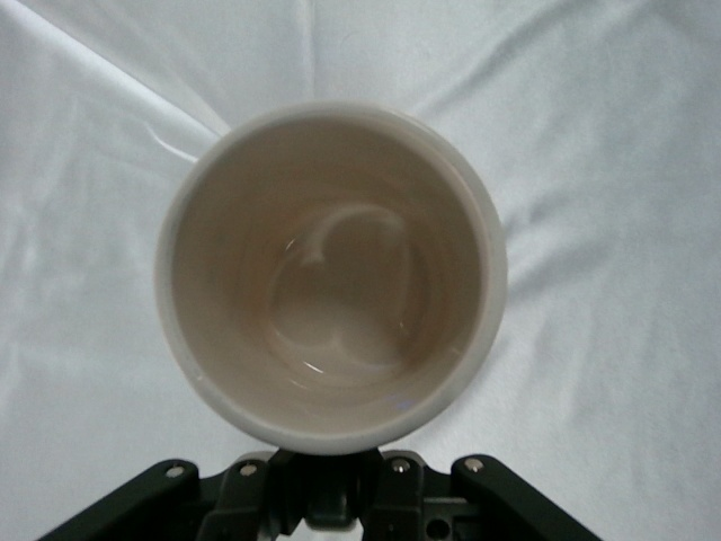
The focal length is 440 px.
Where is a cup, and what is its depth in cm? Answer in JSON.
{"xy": [331, 262], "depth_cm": 20.0}
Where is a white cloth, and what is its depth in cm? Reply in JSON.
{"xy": [581, 106], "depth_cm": 29.9}
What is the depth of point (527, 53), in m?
0.31
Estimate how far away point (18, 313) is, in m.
0.28
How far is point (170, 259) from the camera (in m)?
0.13
